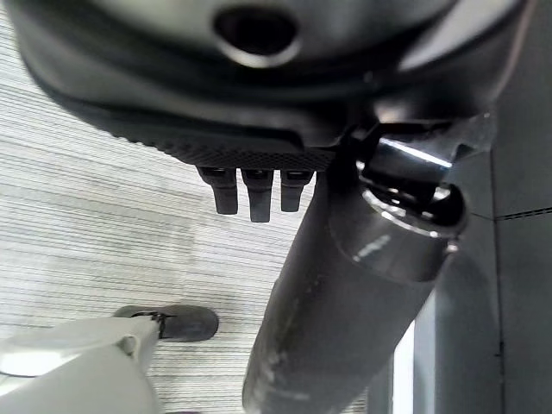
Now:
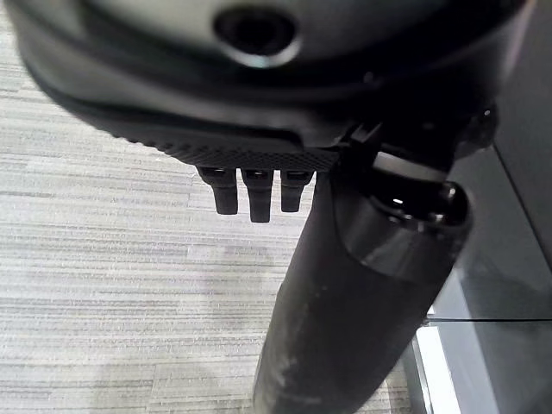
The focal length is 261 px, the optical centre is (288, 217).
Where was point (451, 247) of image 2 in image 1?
on the gripper
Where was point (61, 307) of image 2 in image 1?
[65, 145]
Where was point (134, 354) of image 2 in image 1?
[137, 196]
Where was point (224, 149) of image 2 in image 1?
on the gripper
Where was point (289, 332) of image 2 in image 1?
on the gripper
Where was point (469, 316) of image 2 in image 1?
hidden
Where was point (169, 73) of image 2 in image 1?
on the gripper
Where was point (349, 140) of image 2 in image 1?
on the gripper
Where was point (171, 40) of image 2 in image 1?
on the gripper
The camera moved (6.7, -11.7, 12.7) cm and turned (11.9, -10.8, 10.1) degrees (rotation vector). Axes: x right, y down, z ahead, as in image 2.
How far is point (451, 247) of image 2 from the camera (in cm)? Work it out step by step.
In image 1: it moves with the camera, so can't triangulate
Estimated depth ≈ 5.1 cm
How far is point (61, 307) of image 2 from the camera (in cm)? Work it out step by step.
In image 1: (65, 145)
Lens distortion: small
Without the rotation = (65, 145) rotated by (-11.9, 10.8, -10.1) degrees = (139, 236)
Shift in x = 139 − 61 = 78 px
Pixels from centre = 139 − 288 = -149 px
Depth = (focal length × move right − pixels from centre × move ahead) / shift = (261 × 6.7 − (-149) × 12.7) / 78 = (1748.7 − (-1892.3)) / 78 = 3641 / 78 = 46.7 cm
